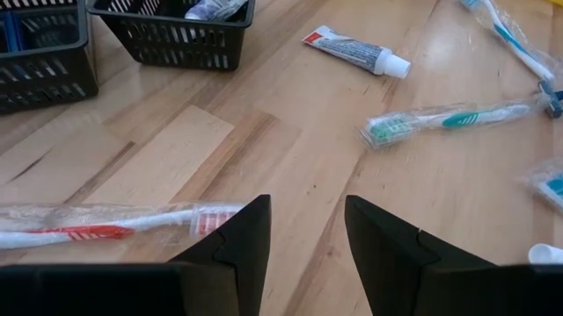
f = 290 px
Q1. The teal toothbrush seen at column 439, row 122, left or right of the fingertips, and how much?
A1. right by 0.115 m

Q2. Report the horizontal and vertical correction that brings the gripper in line with the toothpaste tube seen at column 355, row 53.
A2. right by 0.055 m, then up by 0.059 m

Q3. Sideways move to line up with the red toothbrush seen at column 113, row 223, please.
A3. left by 0.104 m

Q4. On the wrist camera, does the arm need to shift up or down to be pointed dead at the red toothbrush seen at column 113, row 223?
A4. down

Q5. how far till the fingertips are even with the red toothbrush seen at column 113, row 223
A5. ~0.038 m

